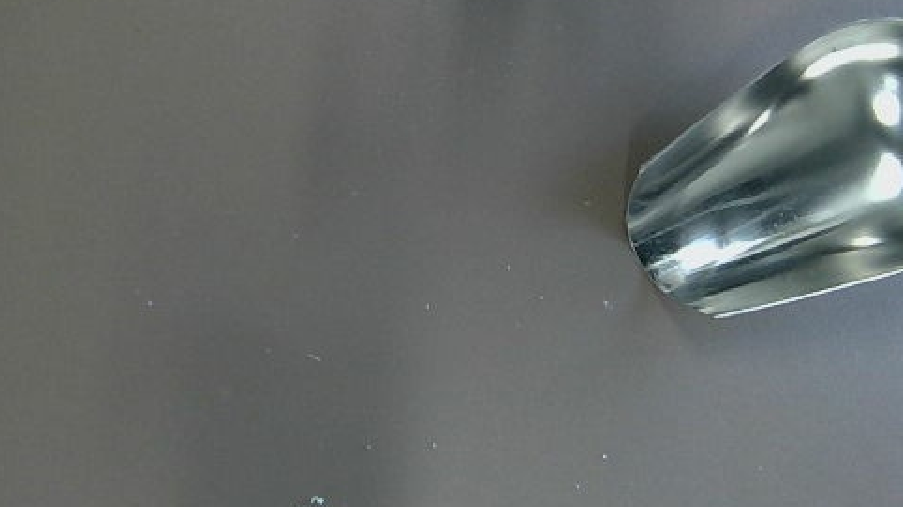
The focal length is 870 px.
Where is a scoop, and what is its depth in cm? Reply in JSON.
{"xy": [866, 156], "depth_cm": 34.4}
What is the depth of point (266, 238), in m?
0.36
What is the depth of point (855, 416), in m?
0.36
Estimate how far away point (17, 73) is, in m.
0.37
